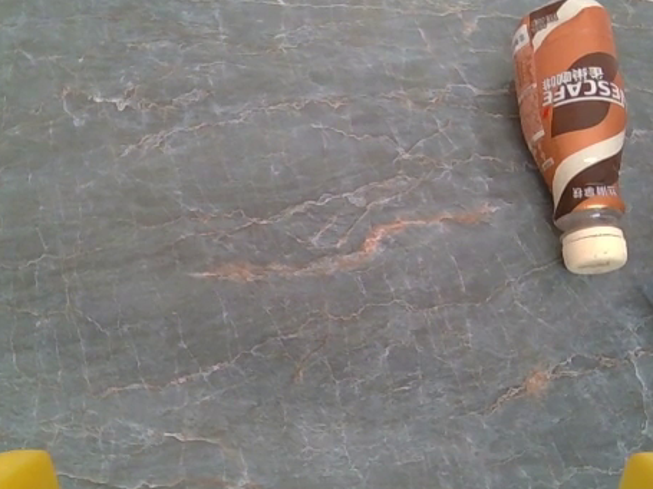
point (505, 248) minus point (484, 406) depth - 1.9 inches
point (576, 471)/point (363, 105) farther from lens - point (363, 105)
camera range to point (478, 284) - 12.2 inches
point (610, 326) camera distance - 12.3 inches
depth to point (279, 294) - 11.2 inches
real distance point (610, 326) to point (505, 248) - 2.8 inches
